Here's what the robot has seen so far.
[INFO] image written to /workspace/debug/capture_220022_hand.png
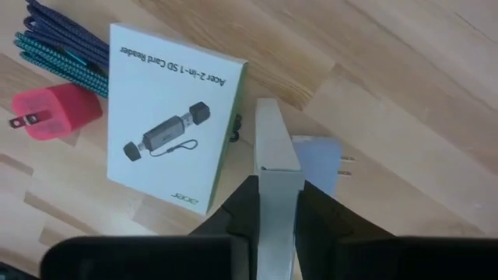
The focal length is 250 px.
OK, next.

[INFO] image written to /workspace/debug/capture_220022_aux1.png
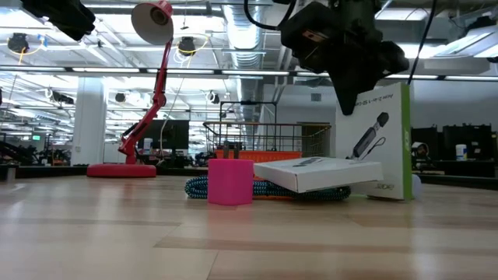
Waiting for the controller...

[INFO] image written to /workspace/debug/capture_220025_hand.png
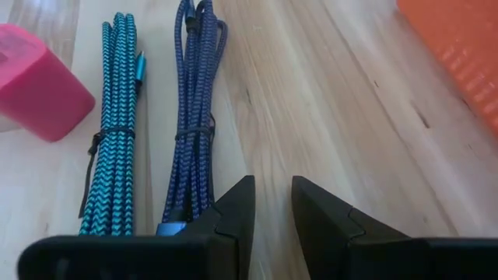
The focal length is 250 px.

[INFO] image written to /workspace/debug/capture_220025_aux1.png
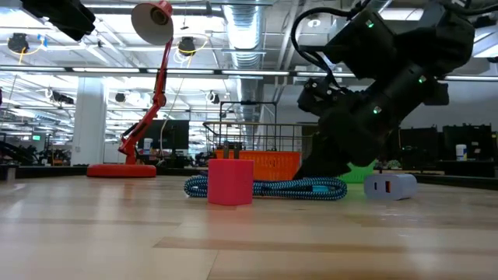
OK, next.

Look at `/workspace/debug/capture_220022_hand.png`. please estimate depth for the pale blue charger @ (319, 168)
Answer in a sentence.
The image puts the pale blue charger @ (319, 168) at a depth of 7.1 inches.

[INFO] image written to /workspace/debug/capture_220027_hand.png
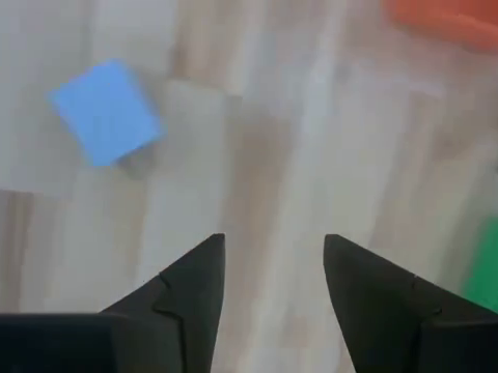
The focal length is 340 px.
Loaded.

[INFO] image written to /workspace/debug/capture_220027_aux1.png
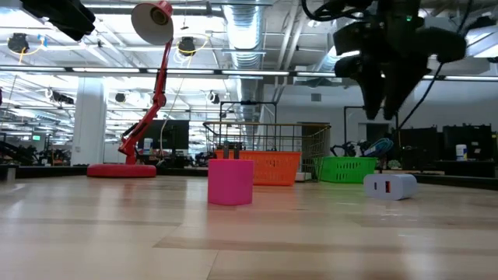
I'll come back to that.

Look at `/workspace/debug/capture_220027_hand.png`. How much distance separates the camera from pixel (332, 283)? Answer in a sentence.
Pixel (332, 283) is at a depth of 3.9 inches.

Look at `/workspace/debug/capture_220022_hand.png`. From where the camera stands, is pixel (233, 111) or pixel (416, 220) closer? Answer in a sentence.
Of pixel (233, 111) and pixel (416, 220), the camera is closer to pixel (233, 111).

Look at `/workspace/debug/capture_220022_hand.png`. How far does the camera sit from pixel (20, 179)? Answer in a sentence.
Looking through the camera, pixel (20, 179) is about 9.3 inches away.

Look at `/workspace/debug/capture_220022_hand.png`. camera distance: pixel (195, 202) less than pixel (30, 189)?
yes

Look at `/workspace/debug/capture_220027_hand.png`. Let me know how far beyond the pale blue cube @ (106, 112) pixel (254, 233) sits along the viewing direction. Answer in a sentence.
Compared with the pale blue cube @ (106, 112), pixel (254, 233) is farther from the lens by 2.2 inches.

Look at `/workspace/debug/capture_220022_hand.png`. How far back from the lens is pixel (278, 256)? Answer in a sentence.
Pixel (278, 256) has a depth from the camera of 3.7 inches.

